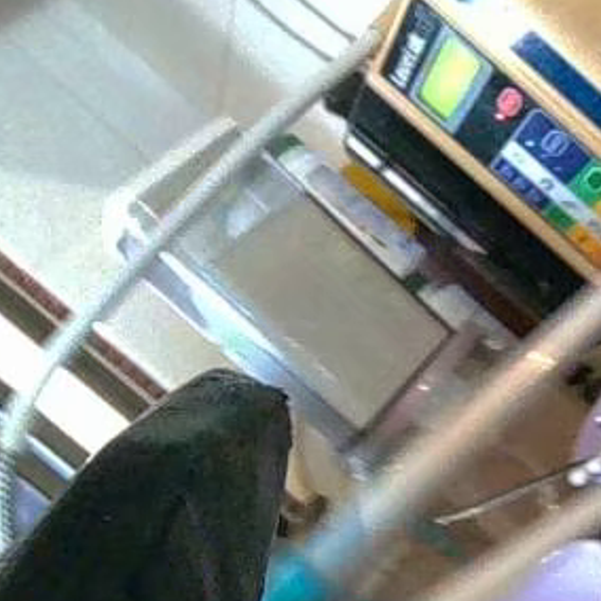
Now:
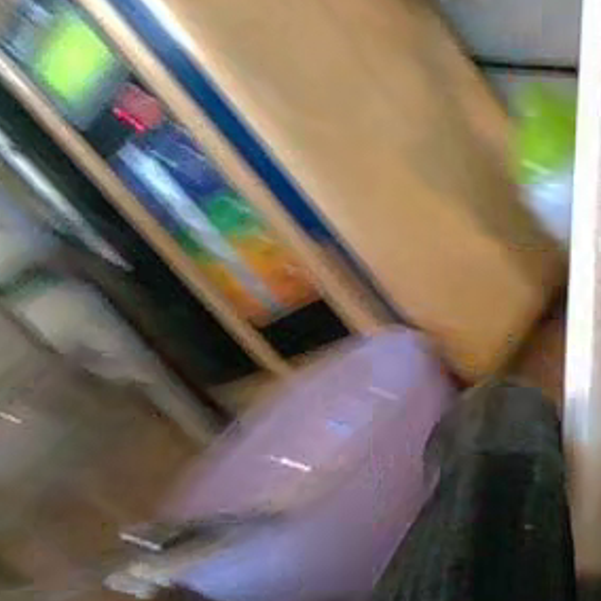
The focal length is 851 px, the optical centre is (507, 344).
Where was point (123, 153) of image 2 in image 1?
[494, 145]
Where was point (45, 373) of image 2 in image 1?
[451, 346]
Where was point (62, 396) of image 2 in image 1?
[468, 363]
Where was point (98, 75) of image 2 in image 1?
[467, 81]
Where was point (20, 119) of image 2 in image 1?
[405, 140]
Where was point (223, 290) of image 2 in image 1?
[586, 252]
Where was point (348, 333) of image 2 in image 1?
out of view
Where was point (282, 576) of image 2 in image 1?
out of view
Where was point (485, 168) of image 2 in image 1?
out of view
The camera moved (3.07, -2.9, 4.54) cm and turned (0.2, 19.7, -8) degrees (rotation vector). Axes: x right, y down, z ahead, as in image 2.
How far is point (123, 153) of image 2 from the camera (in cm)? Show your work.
Same point in image 1: (494, 145)
Lens distortion: small
Without the rotation = (494, 145) rotated by (-0.2, -19.7, 8) degrees = (219, 115)
Parallax in x = 219 - 123 = 96 px
Pixels from centre = 219 - 507 = -288 px
Depth = (focal length * move right - pixels from centre * move ahead) / parallax = (851 * 3.07 - (-288) * 4.54) / 96 = (2612.57 - (-1307.52)) / 96 = 3920.09 / 96 = 40.8 cm
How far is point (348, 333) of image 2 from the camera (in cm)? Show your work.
Same point in image 1: out of view, so can't triangulate
Depth by eye ~ 41.3 cm
